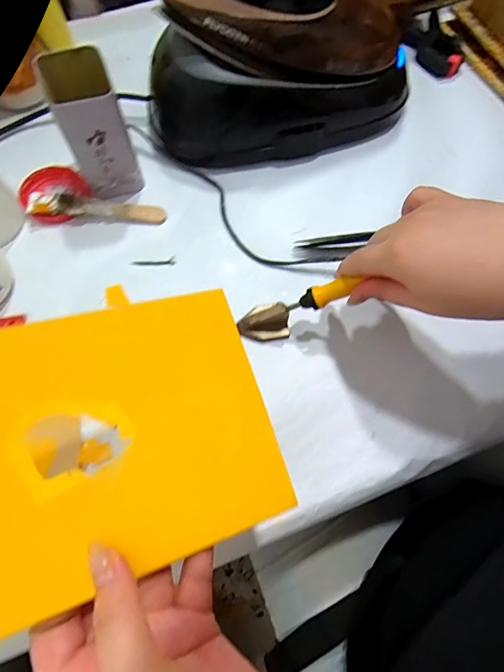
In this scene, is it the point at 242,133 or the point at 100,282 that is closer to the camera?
the point at 100,282

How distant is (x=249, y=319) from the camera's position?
1.196 feet

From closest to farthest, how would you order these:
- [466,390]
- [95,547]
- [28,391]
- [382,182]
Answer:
[95,547]
[28,391]
[466,390]
[382,182]

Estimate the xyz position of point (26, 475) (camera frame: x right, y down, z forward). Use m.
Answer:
(-0.114, 0.071, 0.197)

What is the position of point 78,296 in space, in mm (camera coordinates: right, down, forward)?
(-173, -39, 390)

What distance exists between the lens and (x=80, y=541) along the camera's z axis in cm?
19.3

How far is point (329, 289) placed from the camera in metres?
0.333

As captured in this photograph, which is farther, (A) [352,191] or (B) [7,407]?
(A) [352,191]

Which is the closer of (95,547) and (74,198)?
(95,547)

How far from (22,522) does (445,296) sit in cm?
27.4

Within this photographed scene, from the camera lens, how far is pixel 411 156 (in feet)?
1.552

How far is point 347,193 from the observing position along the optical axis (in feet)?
1.658

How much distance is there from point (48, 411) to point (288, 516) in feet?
0.667

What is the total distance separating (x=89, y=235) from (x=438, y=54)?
0.491m

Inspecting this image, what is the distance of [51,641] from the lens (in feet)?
0.601

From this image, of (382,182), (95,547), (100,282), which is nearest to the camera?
(95,547)

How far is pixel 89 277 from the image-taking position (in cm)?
39.7

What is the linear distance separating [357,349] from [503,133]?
13.41 inches

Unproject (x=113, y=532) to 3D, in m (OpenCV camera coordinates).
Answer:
(-0.071, 0.100, 0.199)

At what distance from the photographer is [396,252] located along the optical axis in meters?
0.265

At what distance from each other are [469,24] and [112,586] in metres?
0.695

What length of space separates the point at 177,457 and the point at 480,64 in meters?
0.602

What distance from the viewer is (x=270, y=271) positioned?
40.6 centimetres
